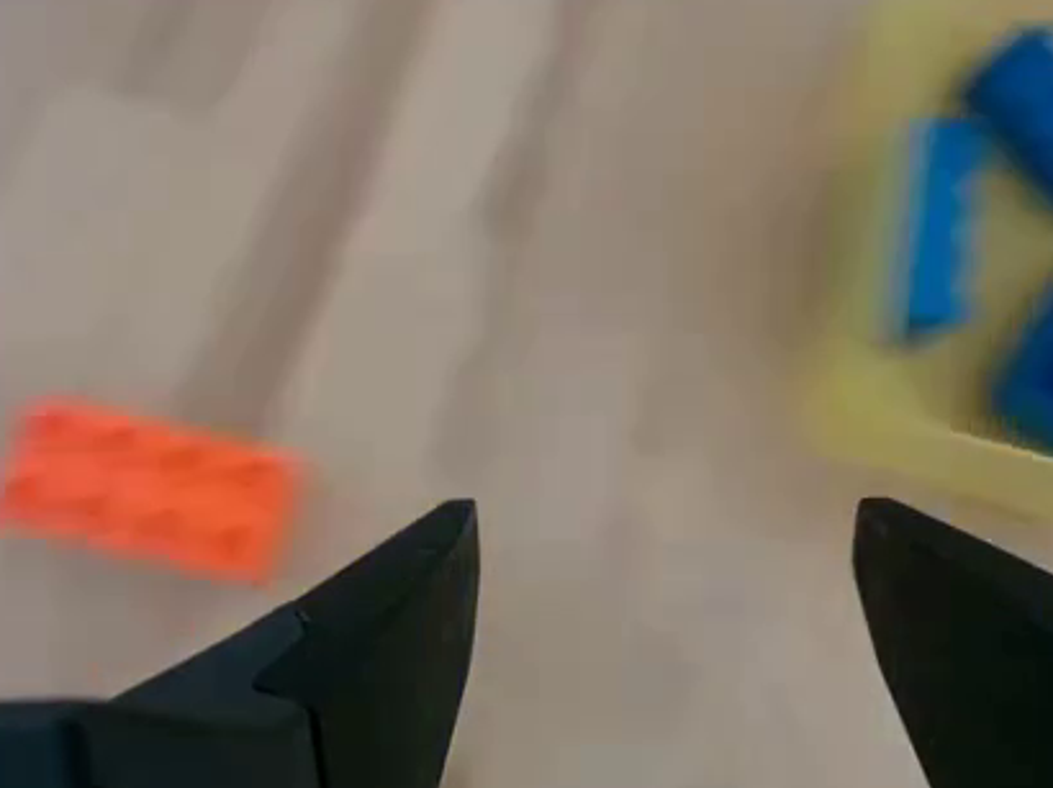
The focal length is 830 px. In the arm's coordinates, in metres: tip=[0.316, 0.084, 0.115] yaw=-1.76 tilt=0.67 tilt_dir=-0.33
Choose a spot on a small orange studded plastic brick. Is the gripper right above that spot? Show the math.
Small orange studded plastic brick: pixel (150, 488)
Spot straight below the gripper: (572, 591)
Error right in the image: about -0.103 m
Error up in the image: about 0.020 m
Image right, in the arm's axes = (cos(yaw), sin(yaw)) = (cos(-1.76), sin(-1.76)) = (-0.188, -0.982)
Image up, in the arm's axes = (-sin(yaw), cos(yaw)) = (0.982, -0.188)
Move = error right * image right + error up * image up = -0.103 * (-0.188, -0.982) + 0.020 * (0.982, -0.188) = (0.039, 0.097) m
Goal = tip + move = (0.316, 0.084) + (0.039, 0.097) = (0.355, 0.181) m
Length of the move = sqrt(0.039^2 + 0.097^2) = 0.105 m
Lined up (within 0.02 m)? 0.105 >= 0.02, so no
